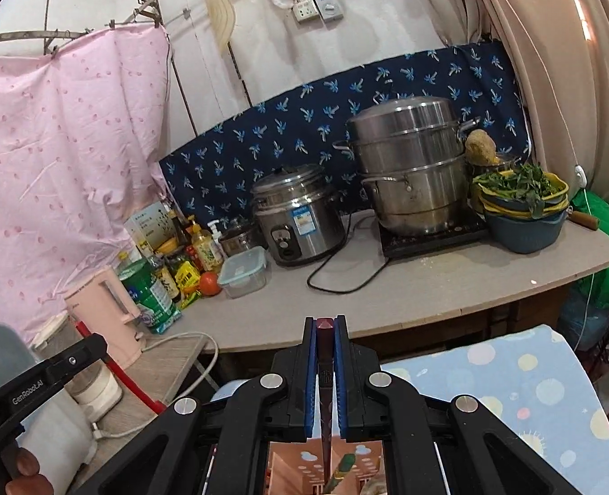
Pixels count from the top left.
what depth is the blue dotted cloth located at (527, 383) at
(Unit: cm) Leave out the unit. 27.1
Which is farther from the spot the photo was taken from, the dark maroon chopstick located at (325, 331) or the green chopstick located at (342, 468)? green chopstick
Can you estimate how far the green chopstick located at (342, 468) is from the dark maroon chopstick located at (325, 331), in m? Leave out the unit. 0.107
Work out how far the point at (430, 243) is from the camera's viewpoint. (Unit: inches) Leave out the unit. 24.3
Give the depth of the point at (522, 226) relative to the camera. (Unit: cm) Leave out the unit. 44.6
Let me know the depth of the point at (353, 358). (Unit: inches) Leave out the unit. 3.4
